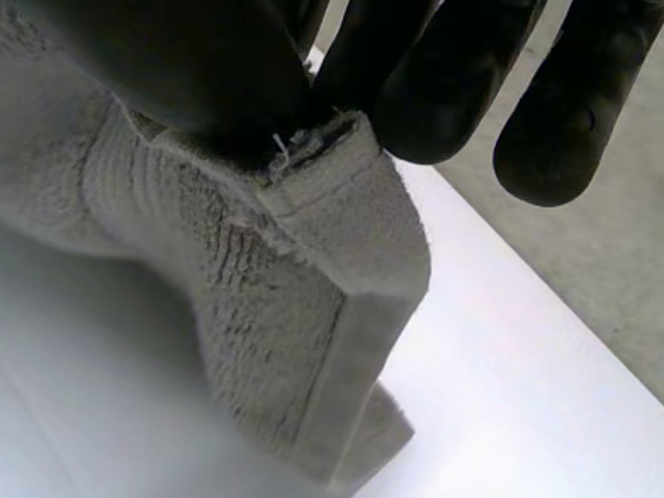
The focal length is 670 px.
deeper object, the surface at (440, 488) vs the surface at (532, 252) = surface at (532, 252)
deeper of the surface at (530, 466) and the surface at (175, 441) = surface at (530, 466)
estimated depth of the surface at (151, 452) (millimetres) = 334
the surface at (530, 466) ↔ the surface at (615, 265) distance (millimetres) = 275
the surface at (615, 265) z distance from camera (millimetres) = 679
